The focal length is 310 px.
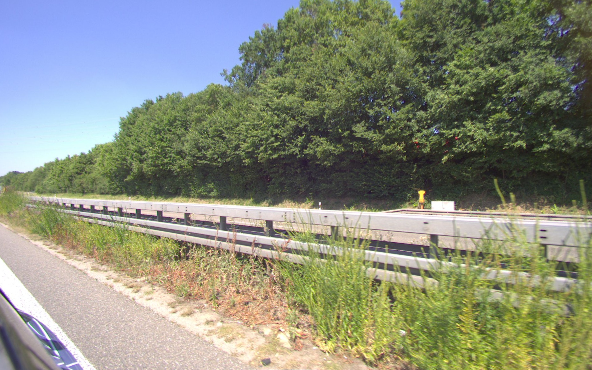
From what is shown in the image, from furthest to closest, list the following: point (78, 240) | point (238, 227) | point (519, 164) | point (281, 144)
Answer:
point (281, 144) → point (519, 164) → point (238, 227) → point (78, 240)

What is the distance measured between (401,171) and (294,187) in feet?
37.9

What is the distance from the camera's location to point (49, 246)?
27.8 feet

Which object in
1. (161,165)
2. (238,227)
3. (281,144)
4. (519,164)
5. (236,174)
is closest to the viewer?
(238,227)

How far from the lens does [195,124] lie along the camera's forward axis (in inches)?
1757

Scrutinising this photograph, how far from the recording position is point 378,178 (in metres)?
26.9

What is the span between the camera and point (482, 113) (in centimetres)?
2183

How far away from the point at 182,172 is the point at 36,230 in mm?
36422

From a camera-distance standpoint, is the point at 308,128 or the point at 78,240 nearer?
the point at 78,240

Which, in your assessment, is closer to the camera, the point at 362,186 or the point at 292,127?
the point at 362,186

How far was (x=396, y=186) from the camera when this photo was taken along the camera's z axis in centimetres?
2663

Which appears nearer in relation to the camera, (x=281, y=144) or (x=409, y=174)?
(x=409, y=174)

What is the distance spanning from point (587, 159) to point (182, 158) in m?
45.8

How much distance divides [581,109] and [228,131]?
31.0m

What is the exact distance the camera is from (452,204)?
2246 centimetres

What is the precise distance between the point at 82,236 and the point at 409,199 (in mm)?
23129

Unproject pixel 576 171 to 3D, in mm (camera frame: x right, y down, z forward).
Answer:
(18045, -735, 19480)

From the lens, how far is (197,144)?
1633 inches

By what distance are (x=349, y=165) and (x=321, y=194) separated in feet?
14.7

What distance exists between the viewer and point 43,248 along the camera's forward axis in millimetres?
8336

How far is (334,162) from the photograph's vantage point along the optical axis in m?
26.3

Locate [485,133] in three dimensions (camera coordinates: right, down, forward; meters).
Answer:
(12.66, -3.18, 20.10)

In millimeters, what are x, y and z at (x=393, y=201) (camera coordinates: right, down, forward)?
(8925, 1500, 26936)
